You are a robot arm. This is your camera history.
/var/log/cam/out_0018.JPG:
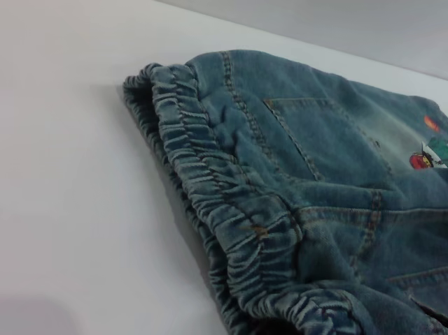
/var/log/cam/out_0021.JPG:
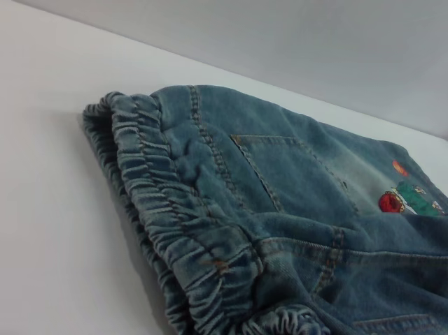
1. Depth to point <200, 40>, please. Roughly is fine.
Looks like 47 centimetres.
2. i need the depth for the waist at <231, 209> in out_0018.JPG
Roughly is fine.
Maybe 29 centimetres.
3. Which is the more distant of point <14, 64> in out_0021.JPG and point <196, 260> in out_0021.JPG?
That would be point <14, 64> in out_0021.JPG.
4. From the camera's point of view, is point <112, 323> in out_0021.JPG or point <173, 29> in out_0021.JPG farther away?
Point <173, 29> in out_0021.JPG, it's more distant.
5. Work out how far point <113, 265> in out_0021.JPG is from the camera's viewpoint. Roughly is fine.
It's roughly 27 centimetres from the lens.
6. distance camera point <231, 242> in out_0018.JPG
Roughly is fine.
About 27 centimetres.
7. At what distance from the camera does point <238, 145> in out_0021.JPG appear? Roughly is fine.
That's 41 centimetres.
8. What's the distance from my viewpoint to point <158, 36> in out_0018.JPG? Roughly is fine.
It's roughly 43 centimetres from the lens.
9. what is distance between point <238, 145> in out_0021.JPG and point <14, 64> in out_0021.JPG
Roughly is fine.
I'd say 20 centimetres.
